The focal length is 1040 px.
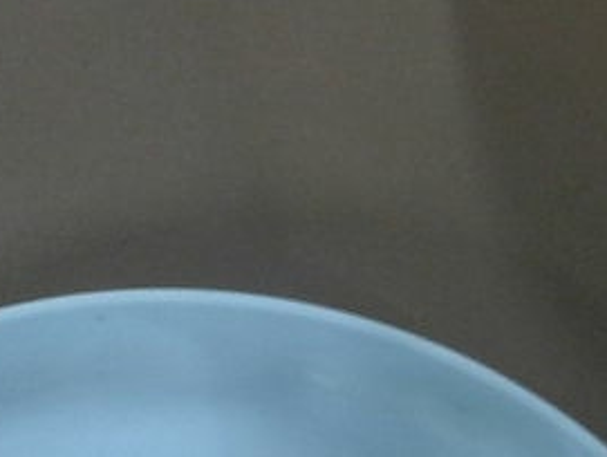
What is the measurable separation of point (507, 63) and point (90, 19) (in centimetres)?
6.4

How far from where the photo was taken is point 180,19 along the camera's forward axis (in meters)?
0.16

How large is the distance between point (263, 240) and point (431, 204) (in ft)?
0.09

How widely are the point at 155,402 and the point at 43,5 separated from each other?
0.06 meters

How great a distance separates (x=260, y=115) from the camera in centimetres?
16.2

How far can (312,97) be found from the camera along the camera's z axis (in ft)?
0.53

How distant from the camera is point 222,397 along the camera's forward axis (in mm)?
155

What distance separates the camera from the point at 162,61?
0.16 meters

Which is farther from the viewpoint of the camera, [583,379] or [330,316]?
[583,379]

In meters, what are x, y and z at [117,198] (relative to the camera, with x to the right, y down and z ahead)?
(-0.029, -0.005, 0.162)

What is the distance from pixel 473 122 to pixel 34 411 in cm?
8.0

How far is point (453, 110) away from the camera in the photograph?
163mm

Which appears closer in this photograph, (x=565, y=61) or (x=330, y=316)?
(x=330, y=316)

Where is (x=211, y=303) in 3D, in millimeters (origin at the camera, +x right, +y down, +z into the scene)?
(-13, 10, 142)

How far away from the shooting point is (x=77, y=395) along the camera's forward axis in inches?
6.07

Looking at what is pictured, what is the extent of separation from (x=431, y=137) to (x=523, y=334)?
34 mm

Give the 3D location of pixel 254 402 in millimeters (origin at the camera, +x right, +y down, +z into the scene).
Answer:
(-7, 26, 155)

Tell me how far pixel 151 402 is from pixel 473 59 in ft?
0.24

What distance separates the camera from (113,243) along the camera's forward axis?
0.16 m

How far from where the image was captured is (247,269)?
0.532 feet
